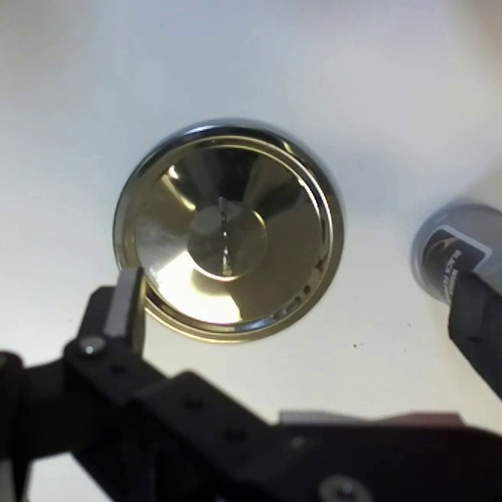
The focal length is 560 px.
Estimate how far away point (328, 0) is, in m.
0.220
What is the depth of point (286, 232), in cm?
24.5
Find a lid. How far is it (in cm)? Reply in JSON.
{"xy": [229, 221], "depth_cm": 24.5}
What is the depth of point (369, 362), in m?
0.262
